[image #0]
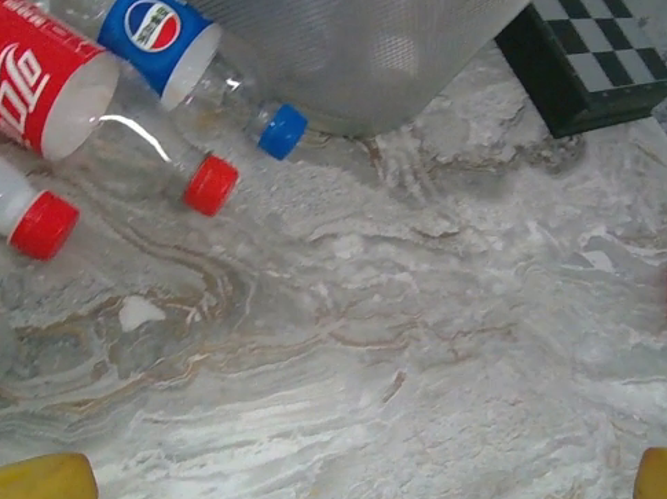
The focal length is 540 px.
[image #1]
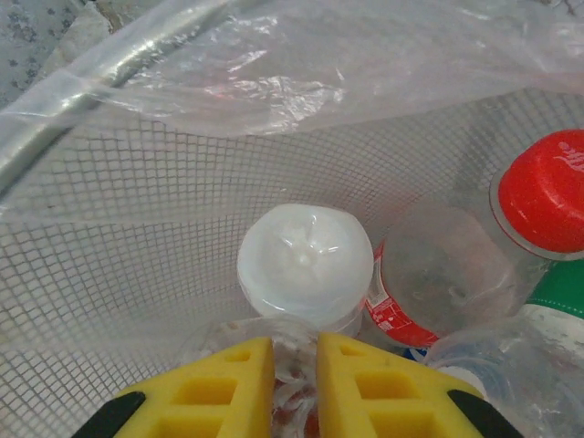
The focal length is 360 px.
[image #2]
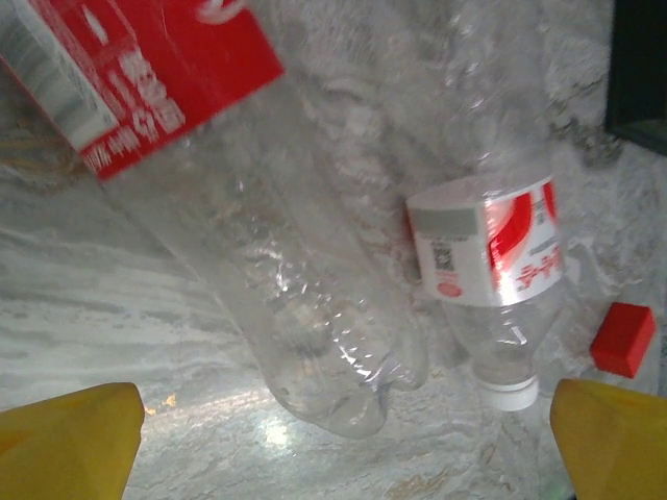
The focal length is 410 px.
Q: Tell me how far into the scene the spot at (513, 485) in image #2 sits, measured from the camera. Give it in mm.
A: around 302 millimeters
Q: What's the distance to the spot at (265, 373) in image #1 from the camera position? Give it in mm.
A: around 75 millimeters
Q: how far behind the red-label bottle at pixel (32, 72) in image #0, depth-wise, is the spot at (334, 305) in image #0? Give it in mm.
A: around 78 millimeters
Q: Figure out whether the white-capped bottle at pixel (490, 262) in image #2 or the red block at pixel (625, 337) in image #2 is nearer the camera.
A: the white-capped bottle
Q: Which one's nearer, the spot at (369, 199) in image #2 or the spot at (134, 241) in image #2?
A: the spot at (134, 241) in image #2
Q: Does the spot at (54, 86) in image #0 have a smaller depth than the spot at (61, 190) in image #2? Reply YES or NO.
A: NO
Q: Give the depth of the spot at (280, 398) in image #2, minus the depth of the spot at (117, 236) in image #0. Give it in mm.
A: -108 millimeters
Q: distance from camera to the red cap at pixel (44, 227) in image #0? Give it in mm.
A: around 249 millimeters
